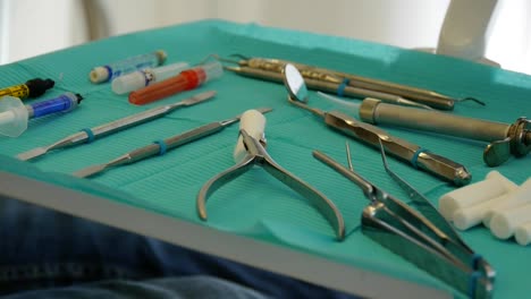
camera-to-double-ended dental instrument @ 346,83 distance - 70 centimeters
point 414,256 vs point 52,151 nearer camera - Point 414,256
range to point 432,126 - 62 centimeters
depth reading for point 40,130 - 63 centimeters
range point 414,256 to the double-ended dental instrument @ 346,83 - 23 centimeters
point 40,130 distance from point 52,151 - 3 centimeters
